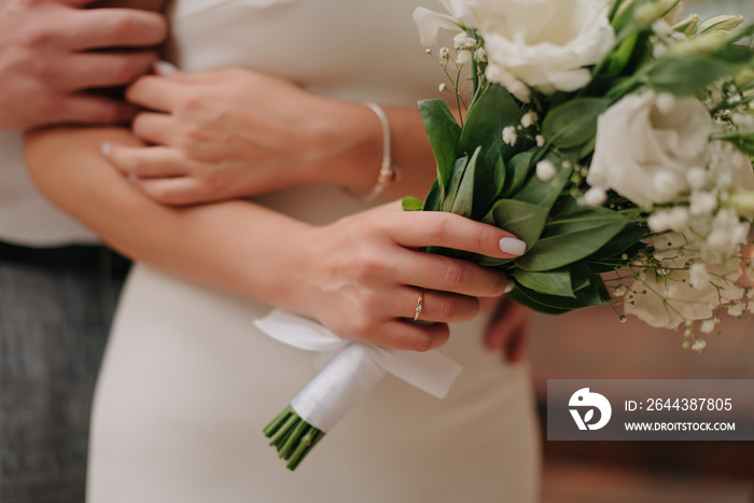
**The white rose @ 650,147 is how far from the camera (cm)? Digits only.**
39.5

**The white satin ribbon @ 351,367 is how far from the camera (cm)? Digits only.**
53.8

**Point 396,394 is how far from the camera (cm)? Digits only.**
64.5

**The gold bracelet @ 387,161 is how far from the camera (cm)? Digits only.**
60.2

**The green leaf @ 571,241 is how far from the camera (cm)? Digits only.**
44.3

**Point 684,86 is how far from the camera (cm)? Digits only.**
38.2

